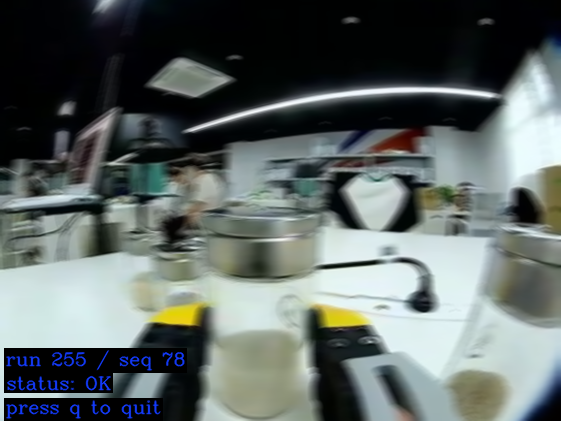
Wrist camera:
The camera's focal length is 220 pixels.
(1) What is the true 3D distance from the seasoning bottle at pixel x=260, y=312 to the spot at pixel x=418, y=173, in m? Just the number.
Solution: 4.72
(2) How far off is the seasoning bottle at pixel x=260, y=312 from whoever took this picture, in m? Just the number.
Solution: 0.08
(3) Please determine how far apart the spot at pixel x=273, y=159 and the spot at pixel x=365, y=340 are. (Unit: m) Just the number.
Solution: 5.45
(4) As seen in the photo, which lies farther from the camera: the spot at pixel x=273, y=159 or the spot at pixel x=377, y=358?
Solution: spot at pixel x=273, y=159
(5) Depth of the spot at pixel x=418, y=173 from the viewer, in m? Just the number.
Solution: 3.75
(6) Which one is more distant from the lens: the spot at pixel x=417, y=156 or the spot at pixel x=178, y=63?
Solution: spot at pixel x=417, y=156
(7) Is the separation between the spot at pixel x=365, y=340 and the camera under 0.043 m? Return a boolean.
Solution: false
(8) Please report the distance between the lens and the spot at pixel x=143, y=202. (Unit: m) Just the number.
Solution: 1.41
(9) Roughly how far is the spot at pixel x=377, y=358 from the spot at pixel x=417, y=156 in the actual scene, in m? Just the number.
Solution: 4.74
